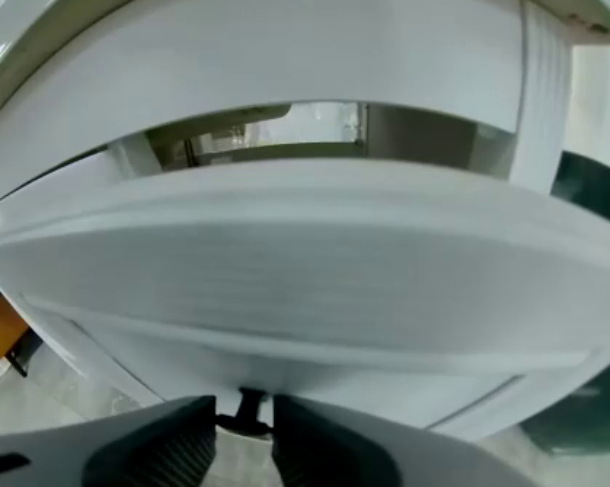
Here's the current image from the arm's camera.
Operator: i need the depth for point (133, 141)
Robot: The camera is 14.0 centimeters from point (133, 141).
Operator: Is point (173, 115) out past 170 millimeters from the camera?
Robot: no
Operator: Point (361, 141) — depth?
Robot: 47.7 centimeters, roughly.
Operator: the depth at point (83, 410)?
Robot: Depth: 31.5 centimeters.
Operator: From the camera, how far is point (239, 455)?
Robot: The depth is 36.6 centimeters.
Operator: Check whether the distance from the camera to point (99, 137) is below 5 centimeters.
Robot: no
